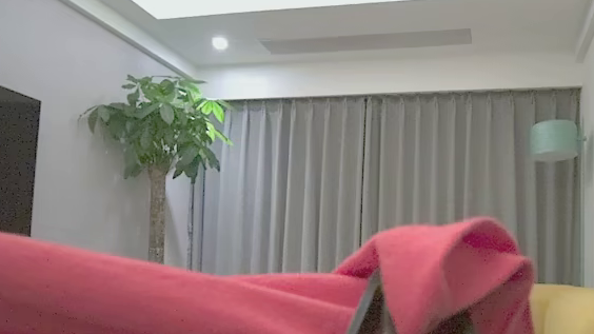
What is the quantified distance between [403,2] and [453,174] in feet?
4.017

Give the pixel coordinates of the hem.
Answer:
(448,259)

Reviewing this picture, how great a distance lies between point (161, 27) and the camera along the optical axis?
13.369 ft

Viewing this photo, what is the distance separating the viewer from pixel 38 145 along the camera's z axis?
3.098 m

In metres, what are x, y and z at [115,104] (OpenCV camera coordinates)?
(-1.081, -0.361, 3.552)

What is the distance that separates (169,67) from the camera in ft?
14.273

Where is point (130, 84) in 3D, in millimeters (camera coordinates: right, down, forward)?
(-1033, -504, 3701)

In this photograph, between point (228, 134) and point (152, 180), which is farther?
point (228, 134)

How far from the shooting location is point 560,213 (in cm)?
340.4

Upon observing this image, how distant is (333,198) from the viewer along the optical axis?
13.107 ft

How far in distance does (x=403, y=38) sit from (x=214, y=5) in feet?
4.199

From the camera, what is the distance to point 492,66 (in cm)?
375.0

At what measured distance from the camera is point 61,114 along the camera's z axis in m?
3.276

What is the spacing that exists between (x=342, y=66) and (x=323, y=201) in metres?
1.046

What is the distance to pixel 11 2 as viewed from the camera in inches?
120.57

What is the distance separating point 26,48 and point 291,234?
6.454 ft
